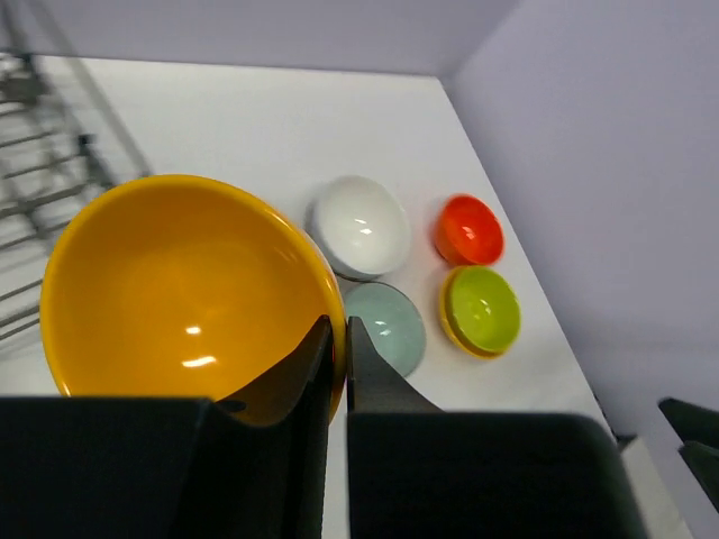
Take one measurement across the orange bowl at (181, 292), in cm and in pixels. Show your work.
Real size ~ 9.7 cm
Edges: (44, 282), (338, 291)
Apparent size = sqrt((338 - 44)**2 + (291 - 282)**2) = 294 px
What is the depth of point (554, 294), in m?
0.766
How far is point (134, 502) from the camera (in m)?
0.030
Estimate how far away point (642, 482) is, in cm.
66.9
